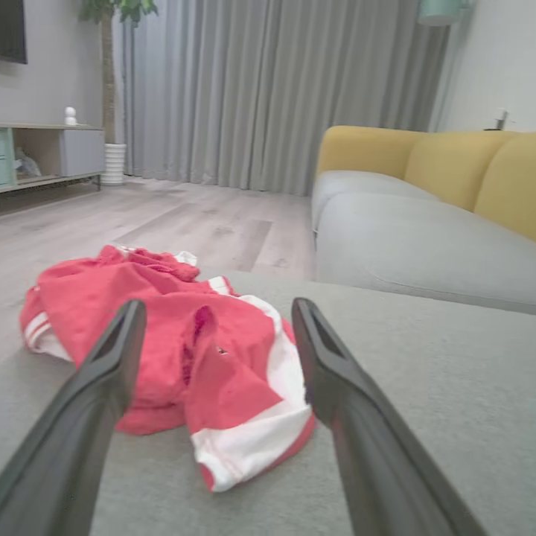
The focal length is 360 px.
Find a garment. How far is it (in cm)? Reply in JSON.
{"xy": [220, 382], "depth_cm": 24.8}
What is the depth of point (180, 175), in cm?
389.8
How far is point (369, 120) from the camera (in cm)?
335.7
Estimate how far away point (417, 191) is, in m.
1.768
